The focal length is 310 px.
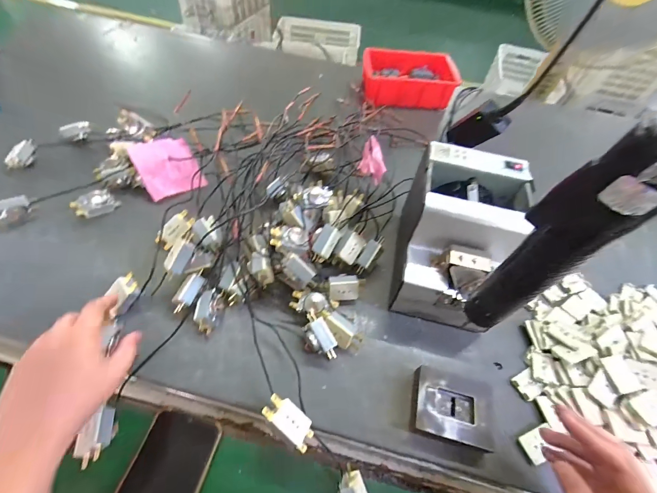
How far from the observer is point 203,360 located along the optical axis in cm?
36.5

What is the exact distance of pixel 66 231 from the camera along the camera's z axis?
442 mm

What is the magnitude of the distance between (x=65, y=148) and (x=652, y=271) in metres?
0.984

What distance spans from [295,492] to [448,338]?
24.9 cm

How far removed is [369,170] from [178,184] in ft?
0.993

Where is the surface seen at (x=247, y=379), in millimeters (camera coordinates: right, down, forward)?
(-93, 152, 357)

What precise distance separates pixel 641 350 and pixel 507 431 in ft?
0.606

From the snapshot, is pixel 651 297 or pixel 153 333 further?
pixel 651 297

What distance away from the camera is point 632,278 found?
0.477 metres

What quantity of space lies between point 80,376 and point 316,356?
0.225 meters

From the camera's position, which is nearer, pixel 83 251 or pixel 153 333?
pixel 153 333

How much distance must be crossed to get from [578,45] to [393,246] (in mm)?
782

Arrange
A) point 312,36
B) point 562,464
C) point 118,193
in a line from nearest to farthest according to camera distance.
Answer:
point 562,464
point 118,193
point 312,36

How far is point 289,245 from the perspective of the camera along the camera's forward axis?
1.269ft

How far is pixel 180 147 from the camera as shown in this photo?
493 millimetres

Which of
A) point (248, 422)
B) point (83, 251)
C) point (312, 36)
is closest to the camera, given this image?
point (248, 422)

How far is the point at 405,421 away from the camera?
343 mm

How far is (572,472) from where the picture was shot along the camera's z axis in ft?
0.815

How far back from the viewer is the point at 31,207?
0.453 m

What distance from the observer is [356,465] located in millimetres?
341

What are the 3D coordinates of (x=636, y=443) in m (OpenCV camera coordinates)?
(0.324, 0.207, 0.329)

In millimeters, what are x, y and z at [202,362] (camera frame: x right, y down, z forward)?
(-147, 135, 364)
